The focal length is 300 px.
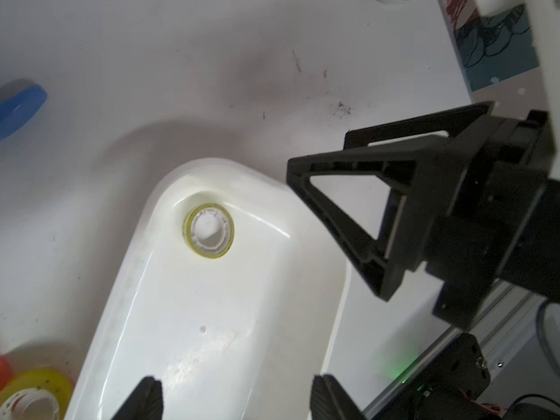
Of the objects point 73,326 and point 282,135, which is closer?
point 73,326

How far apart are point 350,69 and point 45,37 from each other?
282mm

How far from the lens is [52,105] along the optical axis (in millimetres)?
208

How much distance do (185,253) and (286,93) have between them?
0.174 metres

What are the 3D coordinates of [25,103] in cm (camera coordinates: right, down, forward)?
(-17.4, -6.8, 18.3)

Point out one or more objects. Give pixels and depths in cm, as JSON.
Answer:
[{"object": "storage box", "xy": [215, 318], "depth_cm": 25.8}]

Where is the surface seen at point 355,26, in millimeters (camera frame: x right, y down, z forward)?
(78, -184, 341)

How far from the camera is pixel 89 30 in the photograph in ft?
0.728

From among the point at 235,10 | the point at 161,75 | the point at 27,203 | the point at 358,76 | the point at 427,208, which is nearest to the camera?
the point at 427,208

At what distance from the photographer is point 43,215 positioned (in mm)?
201

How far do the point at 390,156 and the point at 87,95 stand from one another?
0.739 ft

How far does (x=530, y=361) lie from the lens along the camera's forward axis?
0.450m

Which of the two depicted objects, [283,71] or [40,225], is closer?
[40,225]

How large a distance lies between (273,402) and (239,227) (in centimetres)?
15.1

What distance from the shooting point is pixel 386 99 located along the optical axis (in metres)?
0.356

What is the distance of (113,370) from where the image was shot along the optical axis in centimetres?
21.9

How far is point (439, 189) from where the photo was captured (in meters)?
0.111

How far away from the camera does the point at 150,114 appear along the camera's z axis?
0.240 metres
